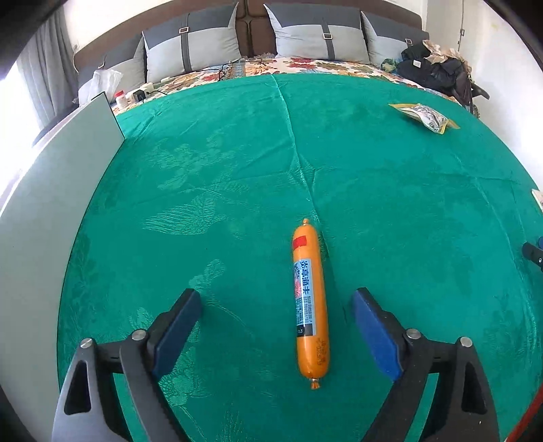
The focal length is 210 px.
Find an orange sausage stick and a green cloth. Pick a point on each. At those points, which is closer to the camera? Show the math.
Orange sausage stick: at (312, 318), depth ≈ 9.9 cm
Green cloth: at (423, 218), depth ≈ 14.5 cm
Compare the depths: 9.9 < 14.5
Closer to the camera: orange sausage stick
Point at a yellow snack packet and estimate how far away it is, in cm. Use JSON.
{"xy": [436, 121], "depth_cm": 22.0}
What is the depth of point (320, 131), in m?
0.219
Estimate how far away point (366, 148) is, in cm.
19.9
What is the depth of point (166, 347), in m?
0.066
